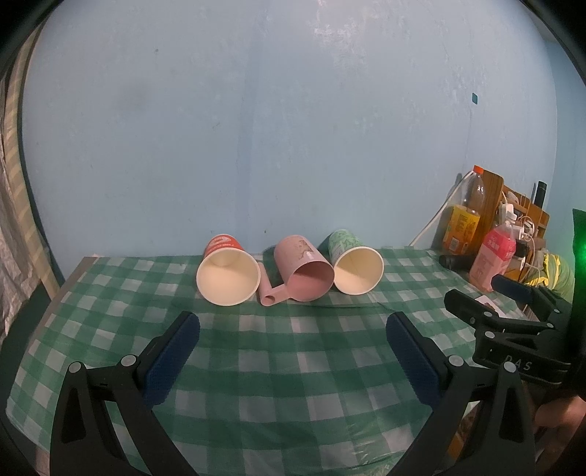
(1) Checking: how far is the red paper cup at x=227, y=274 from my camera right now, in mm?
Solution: Somewhere near 359 millimeters.
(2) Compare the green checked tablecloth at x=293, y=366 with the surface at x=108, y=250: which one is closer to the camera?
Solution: It's the green checked tablecloth at x=293, y=366.
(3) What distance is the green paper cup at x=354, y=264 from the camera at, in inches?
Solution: Close to 15.7 inches.
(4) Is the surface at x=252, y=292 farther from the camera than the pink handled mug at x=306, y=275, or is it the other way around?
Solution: The pink handled mug at x=306, y=275 sits farther back.
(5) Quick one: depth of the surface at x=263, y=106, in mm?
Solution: Depth: 319 millimeters.
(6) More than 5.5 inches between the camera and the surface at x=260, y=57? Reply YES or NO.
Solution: YES
